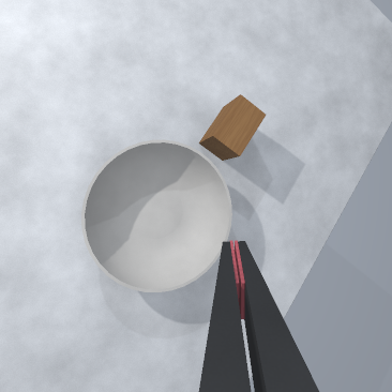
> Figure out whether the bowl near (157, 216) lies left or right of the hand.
Left, that's it.
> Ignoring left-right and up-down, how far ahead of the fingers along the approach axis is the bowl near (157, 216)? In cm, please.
20.9 cm along the approach axis.
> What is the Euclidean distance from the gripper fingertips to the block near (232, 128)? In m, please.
0.217 m away.
